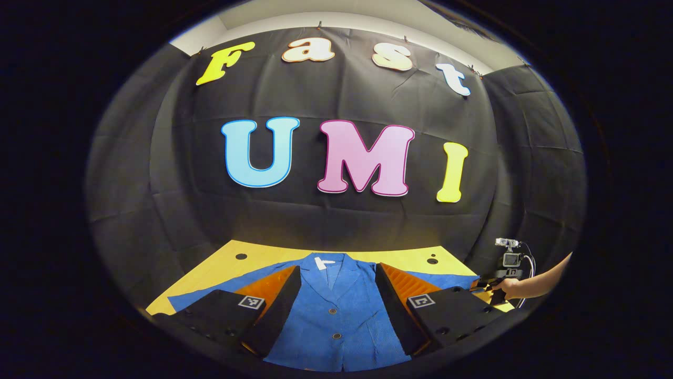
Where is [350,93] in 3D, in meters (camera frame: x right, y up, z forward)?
(0.051, 0.404, 0.501)

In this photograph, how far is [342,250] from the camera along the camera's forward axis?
682mm

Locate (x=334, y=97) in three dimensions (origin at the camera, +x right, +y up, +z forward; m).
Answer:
(-0.007, 0.389, 0.506)

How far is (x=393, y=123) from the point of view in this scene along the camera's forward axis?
1.725 feet

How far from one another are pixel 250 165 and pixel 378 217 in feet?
1.794

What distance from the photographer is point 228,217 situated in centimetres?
64.9

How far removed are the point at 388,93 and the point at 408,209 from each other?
515 millimetres

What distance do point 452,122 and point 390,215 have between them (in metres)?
0.515

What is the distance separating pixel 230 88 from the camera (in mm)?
465

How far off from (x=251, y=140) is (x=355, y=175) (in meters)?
0.418

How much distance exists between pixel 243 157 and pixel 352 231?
1.777ft

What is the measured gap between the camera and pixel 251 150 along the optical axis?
22.06 inches

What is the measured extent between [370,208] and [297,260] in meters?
0.349

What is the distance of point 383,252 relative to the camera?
0.672 m

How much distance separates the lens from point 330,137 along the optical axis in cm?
54.8

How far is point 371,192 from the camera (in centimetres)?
60.3

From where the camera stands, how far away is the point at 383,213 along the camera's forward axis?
2.058 ft

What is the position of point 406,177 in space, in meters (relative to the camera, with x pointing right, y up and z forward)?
(0.264, 0.071, 0.587)
